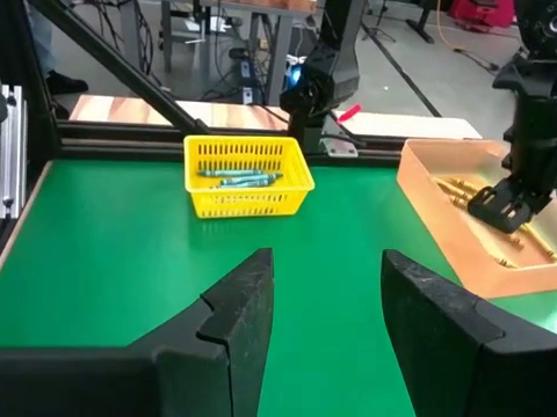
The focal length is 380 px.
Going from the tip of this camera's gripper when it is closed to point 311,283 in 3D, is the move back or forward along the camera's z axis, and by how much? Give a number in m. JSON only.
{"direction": "forward", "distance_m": 0.312}

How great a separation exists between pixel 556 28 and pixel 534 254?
31.7 centimetres

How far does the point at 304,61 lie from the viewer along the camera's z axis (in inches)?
19.77

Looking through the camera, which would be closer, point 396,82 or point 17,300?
point 17,300

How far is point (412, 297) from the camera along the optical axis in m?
0.083

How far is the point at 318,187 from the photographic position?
1.801 ft

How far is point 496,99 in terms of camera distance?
300.0cm

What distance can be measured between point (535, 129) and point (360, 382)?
29.5cm

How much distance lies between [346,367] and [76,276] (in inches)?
11.07

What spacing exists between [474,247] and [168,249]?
347mm

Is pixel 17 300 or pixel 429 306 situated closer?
pixel 429 306

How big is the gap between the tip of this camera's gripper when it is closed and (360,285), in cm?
33.5

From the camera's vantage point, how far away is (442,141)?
566mm

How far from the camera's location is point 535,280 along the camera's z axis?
41.8 centimetres

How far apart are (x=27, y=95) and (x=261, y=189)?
29.2 centimetres

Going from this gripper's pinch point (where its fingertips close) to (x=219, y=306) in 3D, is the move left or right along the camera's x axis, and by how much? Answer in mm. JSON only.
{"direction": "left", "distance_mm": 27}

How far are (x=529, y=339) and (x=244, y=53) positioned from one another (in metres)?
2.465

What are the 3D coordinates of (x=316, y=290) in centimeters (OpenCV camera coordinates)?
(4.2, 9.0, 41.4)

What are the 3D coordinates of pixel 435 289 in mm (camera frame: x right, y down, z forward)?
(33, 17, 78)

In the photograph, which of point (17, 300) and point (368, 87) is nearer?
point (17, 300)

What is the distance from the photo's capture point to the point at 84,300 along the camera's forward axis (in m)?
0.370

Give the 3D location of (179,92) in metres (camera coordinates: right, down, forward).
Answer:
(-0.560, -0.663, 2.169)

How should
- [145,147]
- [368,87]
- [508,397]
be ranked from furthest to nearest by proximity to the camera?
[368,87]
[145,147]
[508,397]

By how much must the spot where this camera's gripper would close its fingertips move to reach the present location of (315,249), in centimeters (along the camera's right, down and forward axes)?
(2.9, 3.2, 35.0)

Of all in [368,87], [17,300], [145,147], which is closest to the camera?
[17,300]

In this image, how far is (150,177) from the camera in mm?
514

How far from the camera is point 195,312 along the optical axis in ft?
0.228
